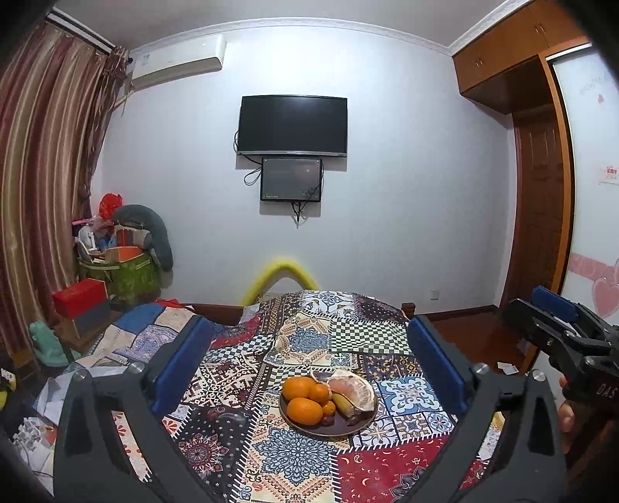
Pick the farther one: point [383, 342] or point [149, 249].
point [149, 249]

For this image, determine the depth of point [184, 428]. A rough figure will do.
30 cm

Between point [423, 186] and point [293, 309], which is further from where the shot was taken?
point [423, 186]

Of point [112, 280] and point [216, 109], is the latter farther from the camera?
yes

What's the length of the vector from point [216, 109] to point [423, 186]? A rough figure will do.
164 cm

